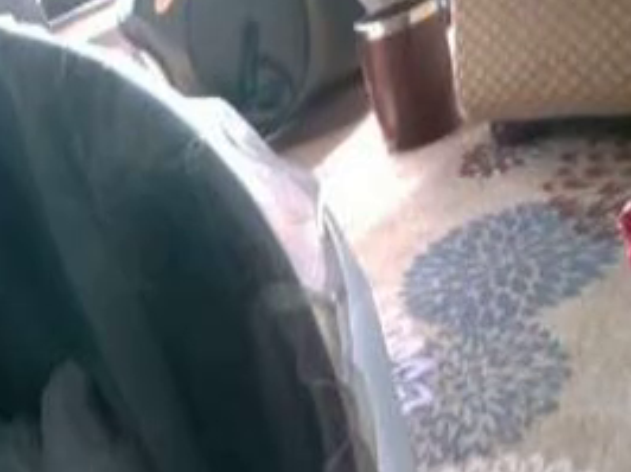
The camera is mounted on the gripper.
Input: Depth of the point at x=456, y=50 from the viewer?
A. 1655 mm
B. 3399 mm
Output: A.
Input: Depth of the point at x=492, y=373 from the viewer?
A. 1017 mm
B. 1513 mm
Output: A.
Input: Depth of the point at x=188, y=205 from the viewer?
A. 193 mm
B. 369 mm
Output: A.
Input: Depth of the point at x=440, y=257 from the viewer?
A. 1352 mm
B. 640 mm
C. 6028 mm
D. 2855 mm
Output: A.
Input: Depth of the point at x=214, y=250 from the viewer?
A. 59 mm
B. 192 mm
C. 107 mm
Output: B.
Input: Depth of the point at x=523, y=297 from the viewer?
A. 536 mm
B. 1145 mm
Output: B.
